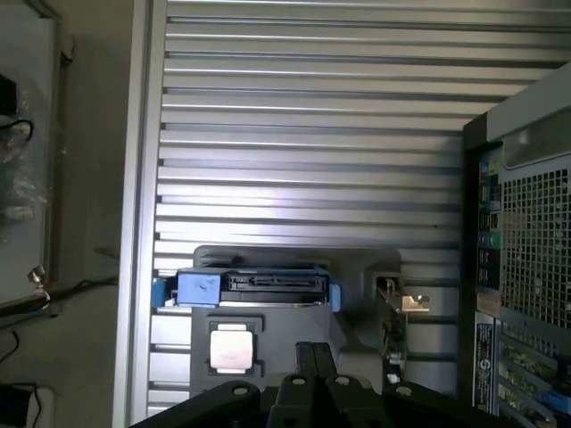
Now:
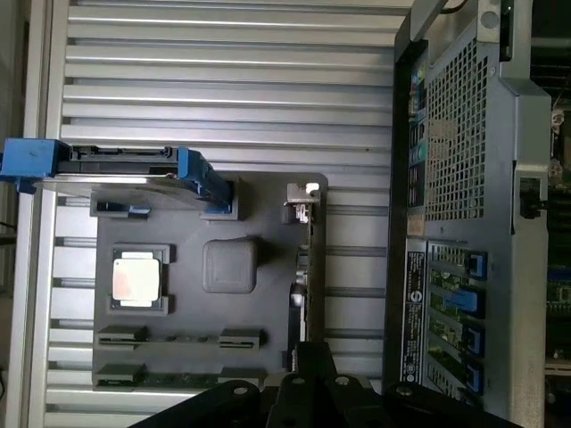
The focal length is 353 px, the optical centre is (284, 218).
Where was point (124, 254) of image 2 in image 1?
[220, 326]
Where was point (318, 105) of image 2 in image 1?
[391, 185]
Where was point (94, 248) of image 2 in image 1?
[188, 316]
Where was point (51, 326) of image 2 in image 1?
[149, 388]
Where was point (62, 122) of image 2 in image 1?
[157, 201]
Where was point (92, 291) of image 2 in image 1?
[187, 356]
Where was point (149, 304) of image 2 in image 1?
[243, 371]
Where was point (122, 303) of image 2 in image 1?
[219, 370]
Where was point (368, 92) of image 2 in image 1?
[436, 173]
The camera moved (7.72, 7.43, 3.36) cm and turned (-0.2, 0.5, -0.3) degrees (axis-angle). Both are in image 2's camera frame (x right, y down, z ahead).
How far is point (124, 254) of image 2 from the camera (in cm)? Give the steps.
Match in image 1: (220, 326)
Lens distortion: small
Corrected for the turn = (220, 326) rotated by (0.2, -0.5, 0.3) degrees = (216, 324)
Shift in x = 216 - 124 = 92 px
Pixels from centre = 216 - 284 = -68 px
Depth = (focal length * move right - pixels from centre * move ahead) / shift = (353 * 7.72 - (-68) * 3.36) / 92 = (2725.16 - (-228.48)) / 92 = 2953.64 / 92 = 32.1 cm
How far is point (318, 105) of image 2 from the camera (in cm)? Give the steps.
Match in image 1: (391, 185)
Lens distortion: small
Corrected for the turn = (391, 185) rotated by (0.2, -0.5, 0.3) degrees = (388, 184)
Shift in y = 184 - 105 = 79 px
Pixels from centre = 184 - 218 = -34 px
Depth = (focal length * move down - pixels from centre * move ahead) / shift = (353 * 7.43 - (-34) * 3.36) / 79 = (2622.79 - (-114.24)) / 79 = 2737.03 / 79 = 34.6 cm
